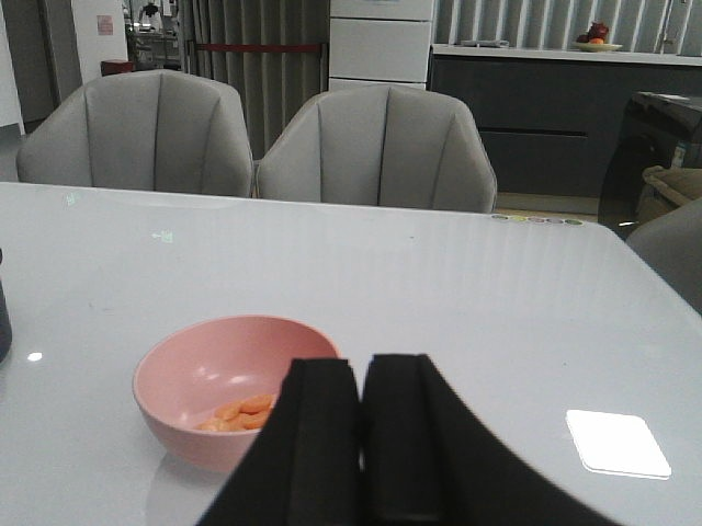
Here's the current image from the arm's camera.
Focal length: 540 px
Prompt: Please tell me the depth of the surface at column 440, row 278 as seen from the camera. [inches] Leave out the unit.
Response: 25.2

Prompt: Please tell me the depth of the surface at column 169, row 81 as seen from the camera. [inches] Leave out the unit.
Response: 47.1

Prompt: Please tell me the depth of the surface at column 641, row 275 as seen from the camera. [inches] Leave out the unit.
Response: 26.5

